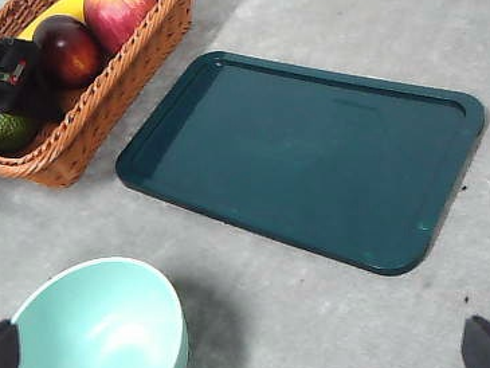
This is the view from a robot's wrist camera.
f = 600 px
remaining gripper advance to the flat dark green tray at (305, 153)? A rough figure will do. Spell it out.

thirty-four centimetres

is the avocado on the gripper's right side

no

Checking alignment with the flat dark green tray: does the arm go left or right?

right

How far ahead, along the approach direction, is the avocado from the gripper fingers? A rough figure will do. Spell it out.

thirty-nine centimetres

